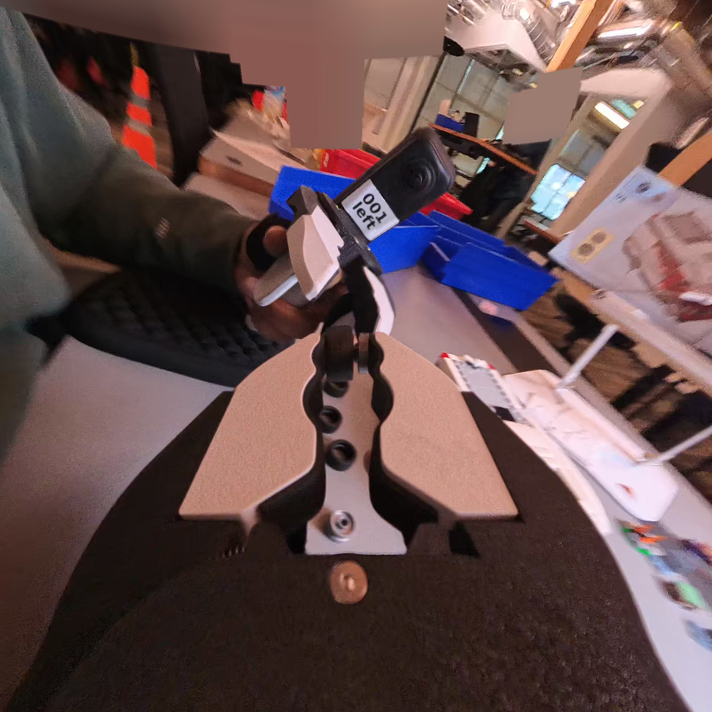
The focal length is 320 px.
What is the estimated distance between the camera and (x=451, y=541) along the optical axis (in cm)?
6.4

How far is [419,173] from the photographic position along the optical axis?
0.741ft

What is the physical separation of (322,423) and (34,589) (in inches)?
7.07

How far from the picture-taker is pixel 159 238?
0.296 metres

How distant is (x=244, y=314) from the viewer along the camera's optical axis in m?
0.322

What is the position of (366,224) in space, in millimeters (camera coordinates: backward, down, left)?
(-259, -107, -8)

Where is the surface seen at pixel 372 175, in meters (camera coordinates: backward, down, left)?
(-0.234, -0.132, -0.012)

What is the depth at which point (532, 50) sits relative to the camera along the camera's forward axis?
4.318m

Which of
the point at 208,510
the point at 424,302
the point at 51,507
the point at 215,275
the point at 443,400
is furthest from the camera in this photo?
the point at 424,302

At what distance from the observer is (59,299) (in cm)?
23.1

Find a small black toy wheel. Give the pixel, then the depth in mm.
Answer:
(338, 355), 126 mm

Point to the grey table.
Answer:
(104, 410)

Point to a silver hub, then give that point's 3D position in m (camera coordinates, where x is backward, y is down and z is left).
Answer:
[338, 523], at (-0.212, 0.112, 0.012)

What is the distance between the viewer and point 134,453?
196 mm

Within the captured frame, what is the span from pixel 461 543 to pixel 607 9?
545.8 centimetres

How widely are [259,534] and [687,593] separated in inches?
17.66

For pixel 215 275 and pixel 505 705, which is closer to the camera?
pixel 505 705

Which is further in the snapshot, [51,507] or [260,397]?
[51,507]

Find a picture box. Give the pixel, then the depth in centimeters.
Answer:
(647, 245), 38.4 centimeters

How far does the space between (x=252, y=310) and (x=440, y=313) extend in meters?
0.420

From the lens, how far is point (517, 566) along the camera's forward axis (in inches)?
2.18
